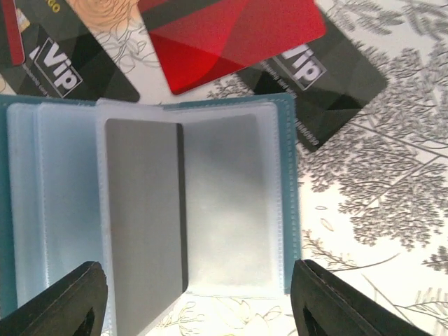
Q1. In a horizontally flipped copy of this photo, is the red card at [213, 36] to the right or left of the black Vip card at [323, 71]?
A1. Right.

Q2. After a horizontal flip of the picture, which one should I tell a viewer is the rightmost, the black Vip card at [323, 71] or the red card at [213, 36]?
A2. The red card.

